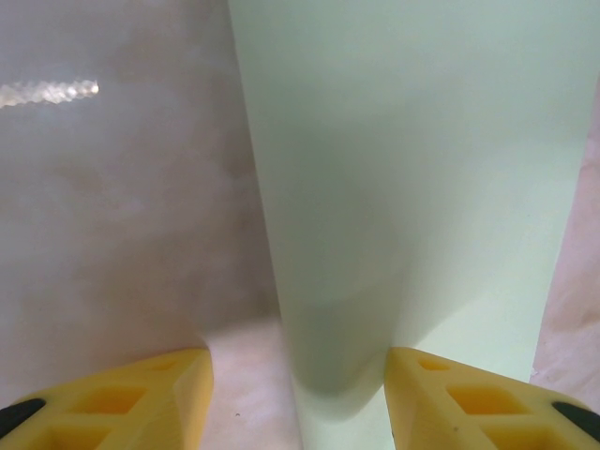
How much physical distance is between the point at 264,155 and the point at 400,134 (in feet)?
0.096

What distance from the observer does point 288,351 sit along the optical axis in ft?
0.320

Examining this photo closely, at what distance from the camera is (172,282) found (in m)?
0.080

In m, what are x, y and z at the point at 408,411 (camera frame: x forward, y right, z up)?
(0.075, 0.024, -0.038)

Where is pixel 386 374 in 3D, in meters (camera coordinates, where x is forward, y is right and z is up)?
(0.091, 0.023, -0.036)

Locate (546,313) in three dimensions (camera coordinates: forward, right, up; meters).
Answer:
(0.124, 0.086, -0.029)

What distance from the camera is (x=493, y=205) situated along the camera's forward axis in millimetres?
94

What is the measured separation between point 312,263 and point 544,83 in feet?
0.221

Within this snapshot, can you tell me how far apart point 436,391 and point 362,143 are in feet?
0.163

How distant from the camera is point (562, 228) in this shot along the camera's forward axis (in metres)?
0.108

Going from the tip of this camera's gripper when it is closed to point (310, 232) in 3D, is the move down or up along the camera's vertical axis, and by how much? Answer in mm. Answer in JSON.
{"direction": "up", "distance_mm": 33}

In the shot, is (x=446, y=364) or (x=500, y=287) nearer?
(x=446, y=364)

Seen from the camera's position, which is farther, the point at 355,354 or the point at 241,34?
the point at 355,354

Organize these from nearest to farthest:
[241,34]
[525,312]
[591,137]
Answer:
[241,34] < [591,137] < [525,312]

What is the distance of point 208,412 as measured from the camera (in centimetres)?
9.9

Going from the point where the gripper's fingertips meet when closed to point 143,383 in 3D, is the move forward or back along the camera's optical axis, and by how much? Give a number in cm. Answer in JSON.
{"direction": "back", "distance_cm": 2.3}

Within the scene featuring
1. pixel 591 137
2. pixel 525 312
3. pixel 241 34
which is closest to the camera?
pixel 241 34

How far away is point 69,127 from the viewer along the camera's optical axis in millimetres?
63

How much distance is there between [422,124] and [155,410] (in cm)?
7.5

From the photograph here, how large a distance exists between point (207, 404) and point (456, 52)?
101 mm

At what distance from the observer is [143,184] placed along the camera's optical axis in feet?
0.230

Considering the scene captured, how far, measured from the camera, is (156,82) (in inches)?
2.51

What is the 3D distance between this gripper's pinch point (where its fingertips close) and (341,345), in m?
0.013

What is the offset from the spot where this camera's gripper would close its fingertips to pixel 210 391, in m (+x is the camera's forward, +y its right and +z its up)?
(0.003, -0.023, -0.009)

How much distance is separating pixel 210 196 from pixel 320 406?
2.74 inches

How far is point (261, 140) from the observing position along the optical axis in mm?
71

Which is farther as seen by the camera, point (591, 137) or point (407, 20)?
point (591, 137)
